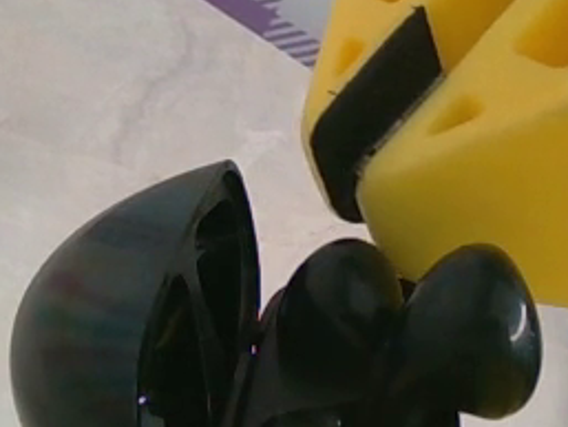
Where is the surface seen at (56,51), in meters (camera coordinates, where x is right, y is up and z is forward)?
(-0.133, 0.095, 0.513)

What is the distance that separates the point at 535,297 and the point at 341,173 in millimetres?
28

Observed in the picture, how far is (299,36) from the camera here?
0.711 m

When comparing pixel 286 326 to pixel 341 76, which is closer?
pixel 286 326

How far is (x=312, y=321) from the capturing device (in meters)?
0.082

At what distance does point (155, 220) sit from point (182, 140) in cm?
43.2

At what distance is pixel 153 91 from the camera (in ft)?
1.735

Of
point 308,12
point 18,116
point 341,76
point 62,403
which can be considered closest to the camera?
point 62,403

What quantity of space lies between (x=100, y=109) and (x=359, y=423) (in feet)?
1.450

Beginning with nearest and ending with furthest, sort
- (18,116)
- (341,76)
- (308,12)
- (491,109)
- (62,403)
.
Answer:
(62,403) < (491,109) < (341,76) < (18,116) < (308,12)

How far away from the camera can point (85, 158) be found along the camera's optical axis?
1.506 feet

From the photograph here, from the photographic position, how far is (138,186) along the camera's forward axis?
1.510ft

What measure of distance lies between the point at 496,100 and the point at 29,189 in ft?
1.208

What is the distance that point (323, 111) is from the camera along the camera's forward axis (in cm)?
10.4

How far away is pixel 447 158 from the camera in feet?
0.287

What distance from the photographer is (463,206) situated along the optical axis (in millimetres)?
90

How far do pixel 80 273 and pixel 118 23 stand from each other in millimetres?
517

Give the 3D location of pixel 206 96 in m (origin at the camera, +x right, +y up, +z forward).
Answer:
(-0.048, 0.074, 0.551)

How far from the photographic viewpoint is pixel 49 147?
0.454m

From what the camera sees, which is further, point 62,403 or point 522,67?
point 522,67

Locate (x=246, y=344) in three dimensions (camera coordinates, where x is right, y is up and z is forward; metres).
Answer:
(-0.004, -0.013, 0.085)

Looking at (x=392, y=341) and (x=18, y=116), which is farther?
(x=18, y=116)

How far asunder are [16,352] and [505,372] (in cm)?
3.9
